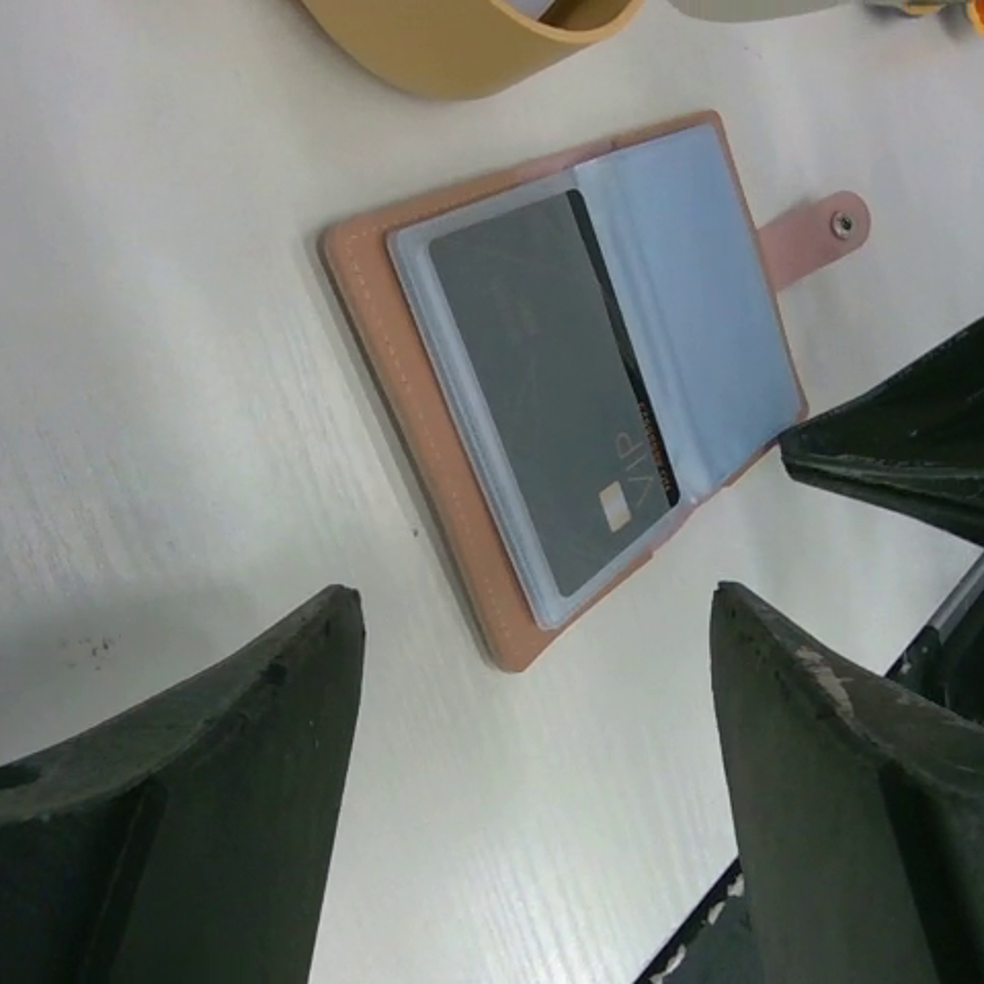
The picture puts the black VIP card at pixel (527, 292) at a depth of 8 inches.
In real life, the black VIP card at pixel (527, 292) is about 3 inches long.
